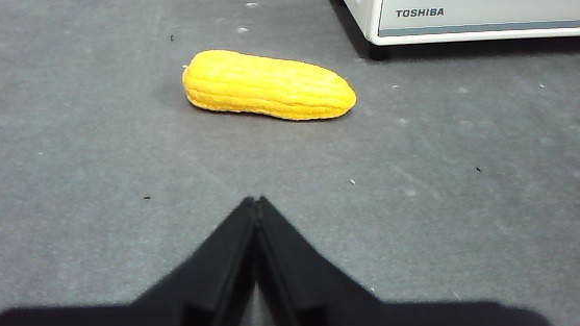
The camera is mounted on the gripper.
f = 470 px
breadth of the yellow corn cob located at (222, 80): 44 mm.
